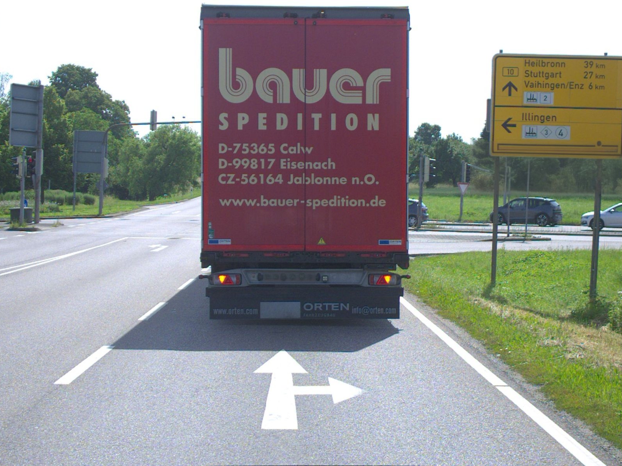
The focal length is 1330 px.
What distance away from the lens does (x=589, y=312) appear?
2316cm

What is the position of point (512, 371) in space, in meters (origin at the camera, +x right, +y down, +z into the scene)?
(1.90, 1.30, 12.55)

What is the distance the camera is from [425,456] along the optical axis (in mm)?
8146

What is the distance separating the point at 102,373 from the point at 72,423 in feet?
8.51

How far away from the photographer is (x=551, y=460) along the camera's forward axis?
315 inches

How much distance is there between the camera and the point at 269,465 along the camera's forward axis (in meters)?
7.77

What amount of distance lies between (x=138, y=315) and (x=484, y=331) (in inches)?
187

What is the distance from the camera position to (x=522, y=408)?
10130 mm

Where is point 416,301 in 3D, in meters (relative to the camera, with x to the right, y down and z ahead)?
(1.64, 1.07, 20.77)

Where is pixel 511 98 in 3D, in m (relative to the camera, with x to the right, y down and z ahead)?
(3.77, -2.52, 25.08)

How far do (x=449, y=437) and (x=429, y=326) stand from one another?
782 centimetres

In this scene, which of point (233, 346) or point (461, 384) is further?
point (233, 346)

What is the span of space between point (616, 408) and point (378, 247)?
643cm

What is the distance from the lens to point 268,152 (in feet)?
52.6

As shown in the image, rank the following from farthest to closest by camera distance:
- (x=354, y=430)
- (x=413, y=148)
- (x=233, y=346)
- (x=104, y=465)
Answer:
(x=413, y=148), (x=233, y=346), (x=354, y=430), (x=104, y=465)

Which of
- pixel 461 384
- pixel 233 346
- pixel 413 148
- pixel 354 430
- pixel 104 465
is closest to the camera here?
pixel 104 465

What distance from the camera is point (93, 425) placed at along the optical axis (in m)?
9.11

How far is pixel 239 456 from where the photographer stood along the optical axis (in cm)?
804

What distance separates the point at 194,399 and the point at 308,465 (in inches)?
105

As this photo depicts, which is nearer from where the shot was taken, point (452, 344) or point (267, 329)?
point (452, 344)

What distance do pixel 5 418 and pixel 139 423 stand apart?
0.95 meters

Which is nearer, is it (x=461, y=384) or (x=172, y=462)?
(x=172, y=462)

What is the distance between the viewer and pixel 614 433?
8960mm
